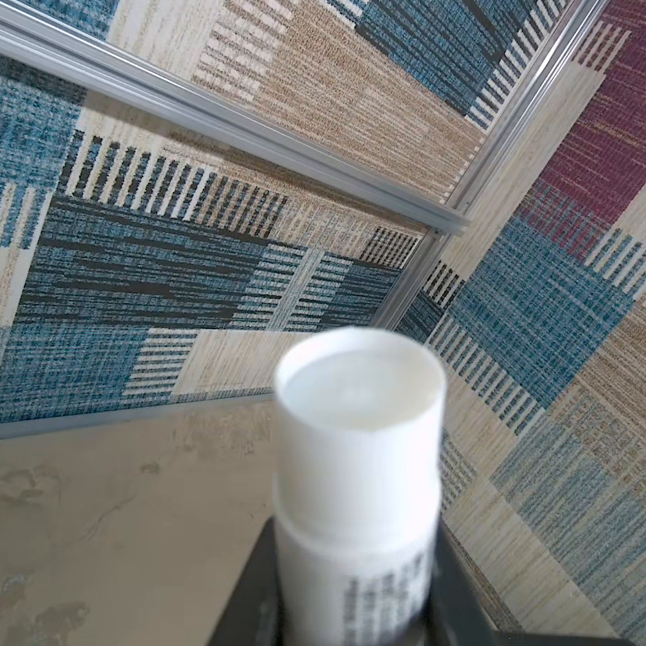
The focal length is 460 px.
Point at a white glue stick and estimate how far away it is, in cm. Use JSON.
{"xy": [392, 410], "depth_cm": 5.8}
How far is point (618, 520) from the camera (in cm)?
60.9
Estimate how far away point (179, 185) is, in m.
0.487
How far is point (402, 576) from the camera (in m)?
0.065
